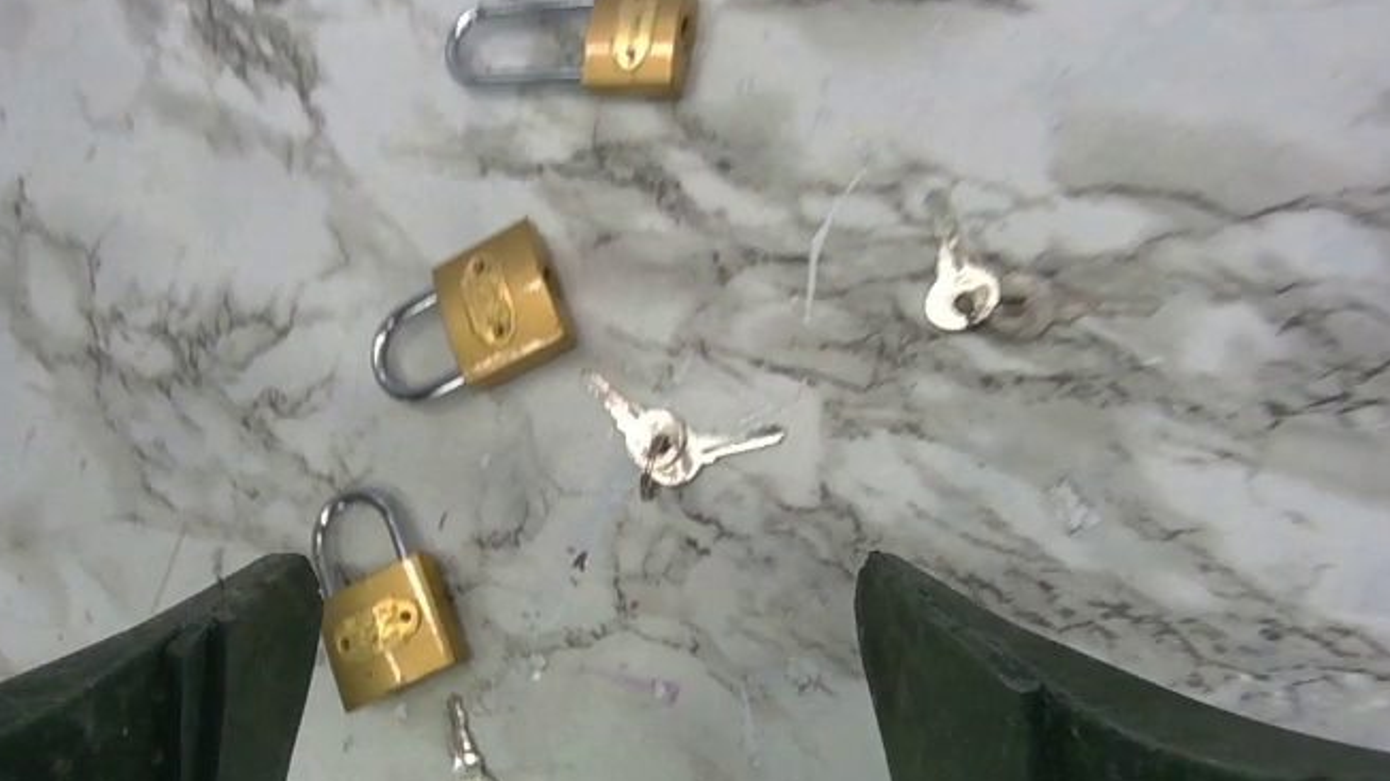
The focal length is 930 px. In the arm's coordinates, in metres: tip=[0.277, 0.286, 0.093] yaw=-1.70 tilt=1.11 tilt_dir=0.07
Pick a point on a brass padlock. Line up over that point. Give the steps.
Brass padlock: pixel (394, 639)
Where the gripper would land: (717, 596)
Offset right in the picture ≈ -0.082 m
Offset up in the picture ≈ -0.010 m
Picture right, in the arm's axes = (cos(yaw), sin(yaw)) = (cos(-1.70), sin(-1.70)) = (-0.129, -0.992)
Picture up, in the arm's axes = (-sin(yaw), cos(yaw)) = (0.992, -0.129)
Move = offset right × picture right + offset up × picture up = -0.082 × (-0.129, -0.992) + (-0.010) × (0.992, -0.129) = (0.001, 0.083) m
New position = tip + move = (0.277, 0.286) + (0.001, 0.083) = (0.278, 0.369) m
Length of the move = √(0.001² + 0.083²) = 0.083 m
Lined up to begin with (within 0.02 m)? 0.083 ≥ 0.02, so no
